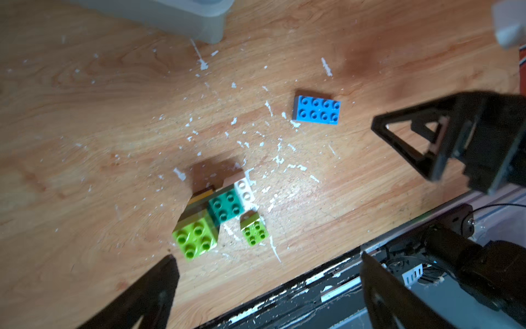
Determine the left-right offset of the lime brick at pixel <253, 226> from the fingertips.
19 millimeters left.
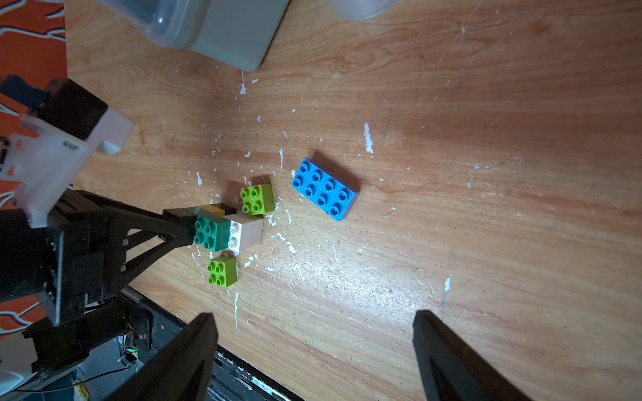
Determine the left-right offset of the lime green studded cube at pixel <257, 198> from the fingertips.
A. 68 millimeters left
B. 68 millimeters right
A. 68 millimeters left
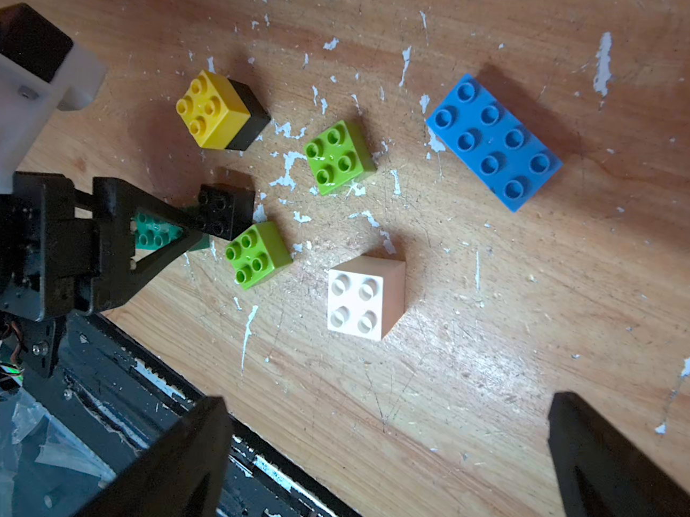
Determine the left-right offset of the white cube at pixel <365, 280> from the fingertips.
14 millimeters left.
